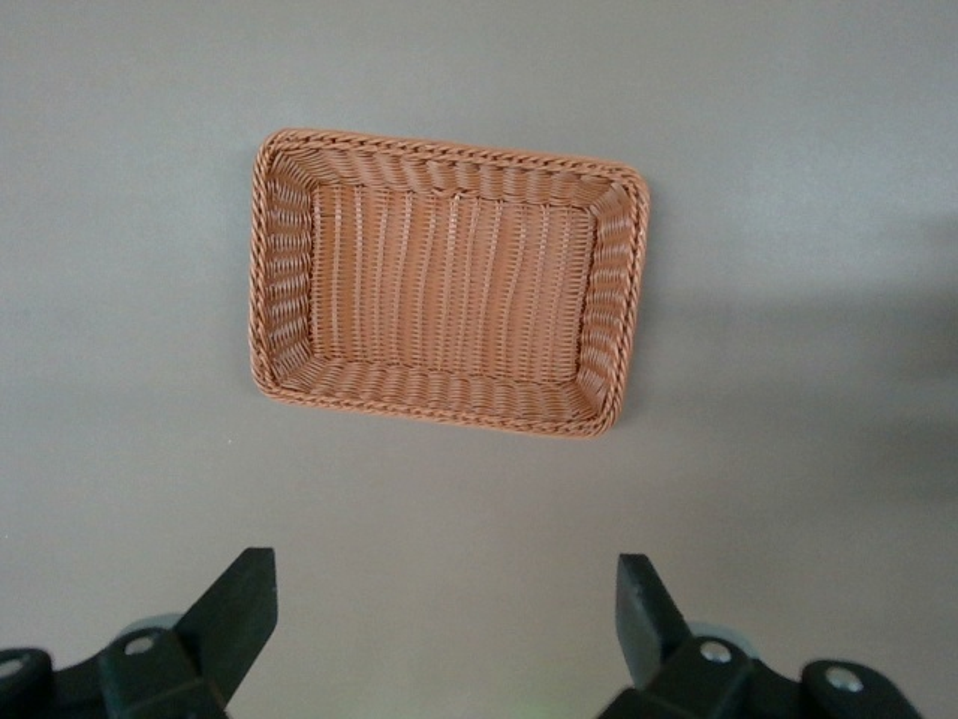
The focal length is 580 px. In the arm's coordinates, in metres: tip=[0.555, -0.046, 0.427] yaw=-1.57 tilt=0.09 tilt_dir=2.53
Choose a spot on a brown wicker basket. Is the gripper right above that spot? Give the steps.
Brown wicker basket: at (440, 280)
Where the gripper would land: (495, 359)
Gap right in the picture ≈ -0.052 m
Gap up in the picture ≈ 0.079 m
Picture right, in the arm's axes = (cos(yaw), sin(yaw)) = (cos(-1.57), sin(-1.57)) = (0.001, -1.000)
Picture up, in the arm's axes = (-sin(yaw), cos(yaw)) = (1.000, 0.001)
Move = gap right · picture right + gap up · picture up = -0.052 · (0.001, -1.000) + 0.079 · (1.000, 0.001) = (0.079, 0.052) m
Goal = tip + move = (0.555, -0.046) + (0.079, 0.052) = (0.634, 0.006) m
Length of the move = √(0.079² + 0.052²) = 0.095 m
Lined up (within 0.02 m)? 0.095 ≥ 0.02, so no
